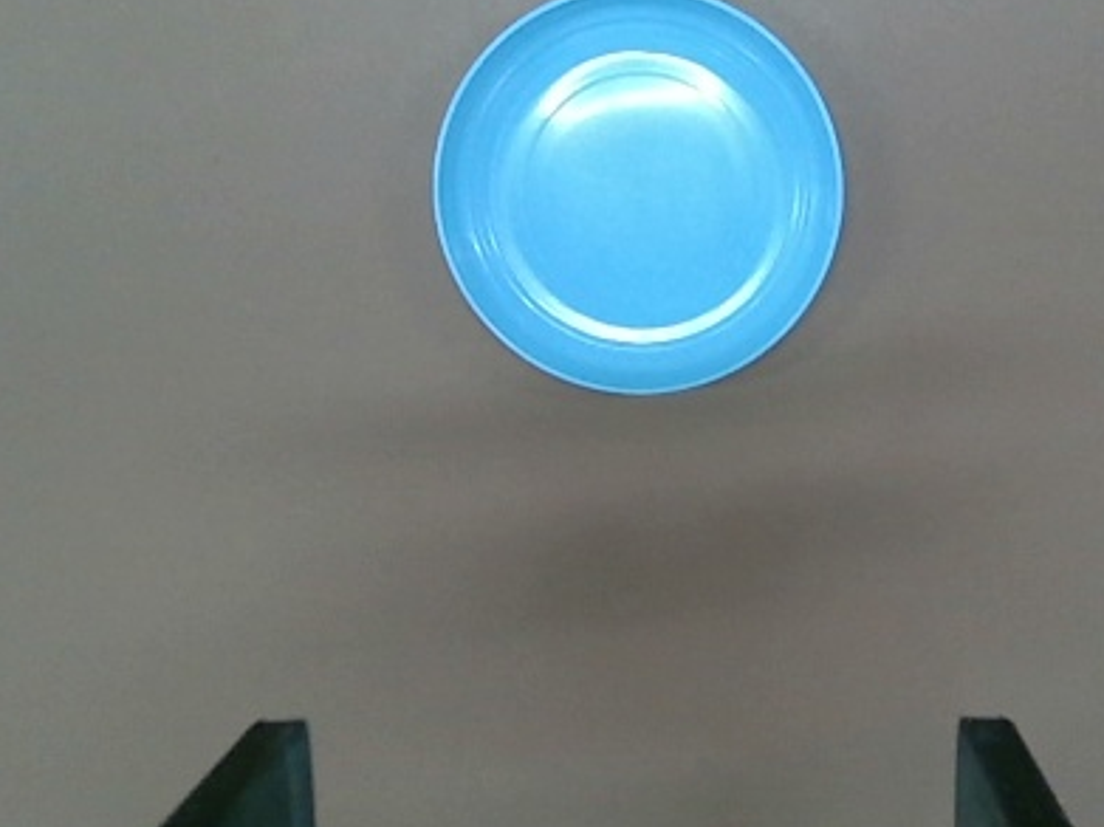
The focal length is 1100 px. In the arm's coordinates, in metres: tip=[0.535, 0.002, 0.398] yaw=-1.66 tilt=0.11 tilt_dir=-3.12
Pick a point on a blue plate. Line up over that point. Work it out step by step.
Blue plate: pixel (636, 162)
Spot straight below the gripper: (675, 298)
Gap right in the picture ≈ -0.018 m
Gap up in the picture ≈ 0.068 m
Picture right, in the arm's axes = (cos(yaw), sin(yaw)) = (cos(-1.66), sin(-1.66)) = (-0.089, -0.996)
Picture up, in the arm's axes = (-sin(yaw), cos(yaw)) = (0.996, -0.089)
Move = gap right × picture right + gap up × picture up = -0.018 × (-0.089, -0.996) + 0.068 × (0.996, -0.089) = (0.069, 0.012) m
Target = tip + move = (0.535, 0.002) + (0.069, 0.012) = (0.604, 0.014) m
Distance to move = √(0.069² + 0.012²) = 0.070 m
Lined up before the move (within 0.02 m)? 0.070 ≥ 0.02, so no
